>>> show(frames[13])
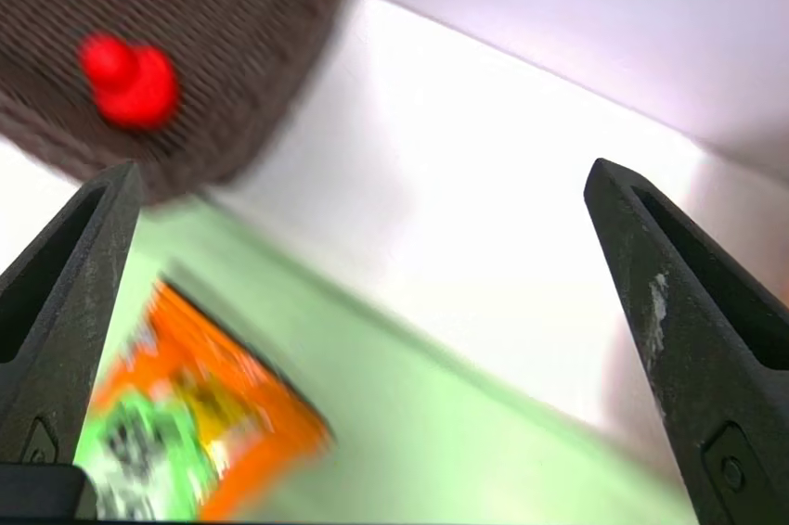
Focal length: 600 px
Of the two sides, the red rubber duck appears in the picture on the left.
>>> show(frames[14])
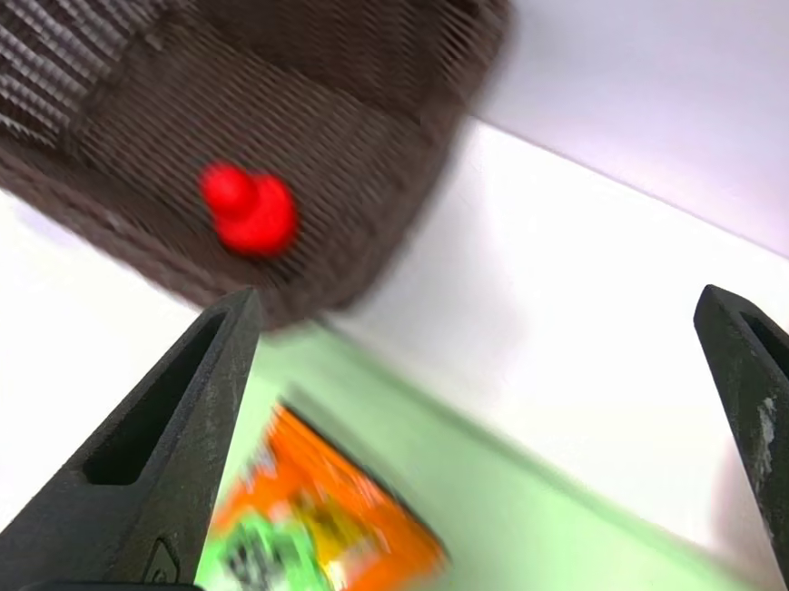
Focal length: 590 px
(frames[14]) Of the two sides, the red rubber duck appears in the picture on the left.
